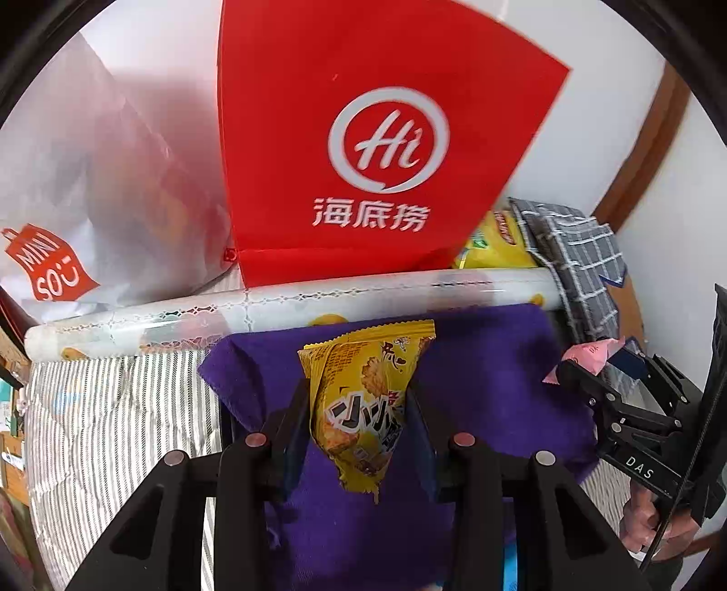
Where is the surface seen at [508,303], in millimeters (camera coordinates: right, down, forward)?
(160, -14, 269)

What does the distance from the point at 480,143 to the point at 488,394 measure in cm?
21.9

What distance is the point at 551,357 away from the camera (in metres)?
0.253

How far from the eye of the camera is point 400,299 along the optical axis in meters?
0.229

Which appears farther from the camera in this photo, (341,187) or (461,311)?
(461,311)

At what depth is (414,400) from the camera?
0.097 m

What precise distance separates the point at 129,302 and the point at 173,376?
7.4 centimetres

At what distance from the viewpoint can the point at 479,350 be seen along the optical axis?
261 mm

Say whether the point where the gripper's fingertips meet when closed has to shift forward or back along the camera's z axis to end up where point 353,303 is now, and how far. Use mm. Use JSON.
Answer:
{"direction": "forward", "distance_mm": 87}

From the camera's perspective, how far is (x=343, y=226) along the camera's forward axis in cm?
22.1

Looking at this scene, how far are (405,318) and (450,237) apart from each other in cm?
9.3

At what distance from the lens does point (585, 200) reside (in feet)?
1.314

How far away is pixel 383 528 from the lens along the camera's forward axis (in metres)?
0.163

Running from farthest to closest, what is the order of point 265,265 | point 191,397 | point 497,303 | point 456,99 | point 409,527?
point 497,303 → point 265,265 → point 191,397 → point 409,527 → point 456,99

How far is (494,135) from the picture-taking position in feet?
0.515

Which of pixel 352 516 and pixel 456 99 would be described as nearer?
pixel 456 99

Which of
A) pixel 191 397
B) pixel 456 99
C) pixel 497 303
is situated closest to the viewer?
pixel 456 99

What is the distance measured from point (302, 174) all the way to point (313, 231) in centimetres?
5.5

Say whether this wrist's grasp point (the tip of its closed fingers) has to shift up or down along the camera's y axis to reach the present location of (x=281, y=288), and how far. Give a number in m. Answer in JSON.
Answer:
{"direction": "up", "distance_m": 0.056}

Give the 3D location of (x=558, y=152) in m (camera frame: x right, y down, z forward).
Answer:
(0.317, -0.260, 0.302)

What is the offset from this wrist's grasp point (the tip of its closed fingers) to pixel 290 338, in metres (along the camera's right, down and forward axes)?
(-0.051, -0.018, 0.075)

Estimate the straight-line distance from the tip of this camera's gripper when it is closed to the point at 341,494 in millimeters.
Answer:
106

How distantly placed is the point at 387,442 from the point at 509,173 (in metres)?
0.224

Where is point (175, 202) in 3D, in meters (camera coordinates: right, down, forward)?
(-0.146, -0.090, 0.174)

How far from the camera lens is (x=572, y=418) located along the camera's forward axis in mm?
218

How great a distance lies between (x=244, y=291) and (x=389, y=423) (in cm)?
15.5

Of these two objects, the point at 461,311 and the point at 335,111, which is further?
the point at 461,311
